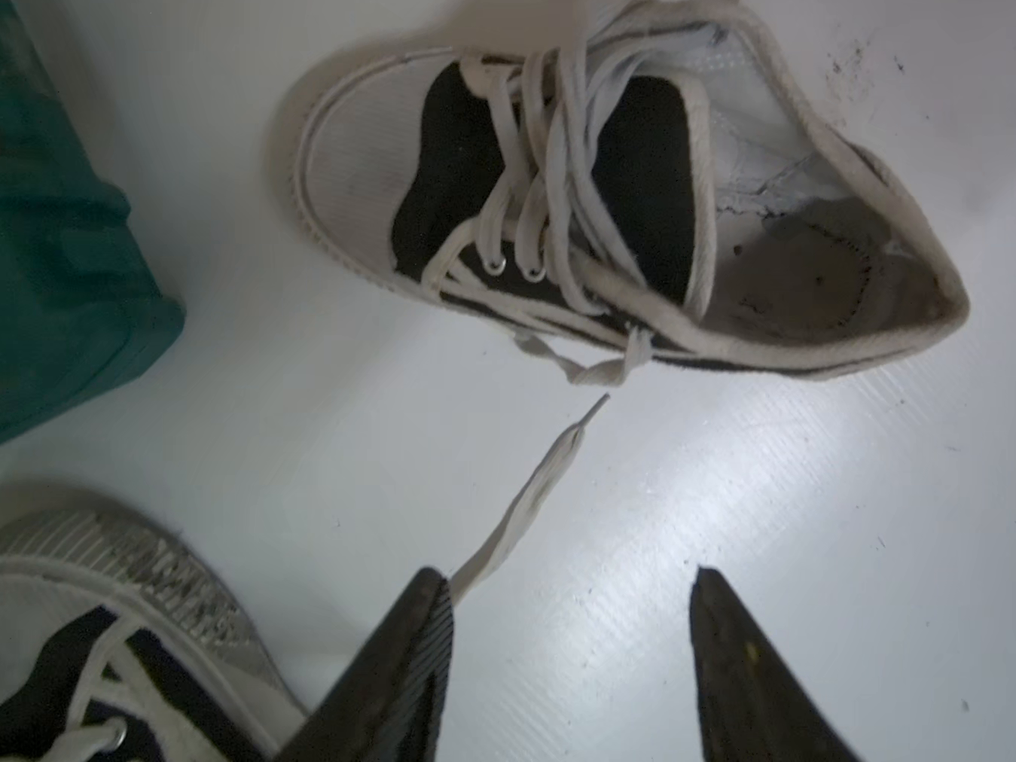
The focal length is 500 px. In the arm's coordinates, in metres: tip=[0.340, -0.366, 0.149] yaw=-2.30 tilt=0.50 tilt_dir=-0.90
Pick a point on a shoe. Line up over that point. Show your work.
Shoe: at (633, 194)
Going straight down, the gripper lands at: (543, 437)
Error right in the image ~ 0.022 m
Error up in the image ~ 0.082 m
Image right, in the arm's axes = (cos(yaw), sin(yaw)) = (cos(-2.30), sin(-2.30)) = (-0.666, -0.746)
Image up, in the arm's axes = (-sin(yaw), cos(yaw)) = (0.746, -0.666)
Move = error right * image right + error up * image up = 0.022 * (-0.666, -0.746) + 0.082 * (0.746, -0.666) = (0.047, -0.071) m
Target = tip + move = (0.340, -0.366) + (0.047, -0.071) = (0.387, -0.437) m
Length of the move = sqrt(0.047**2 + (-0.071)**2) = 0.085 m
Lined up before the move (within 0.02 m)? 0.085 >= 0.02, so no
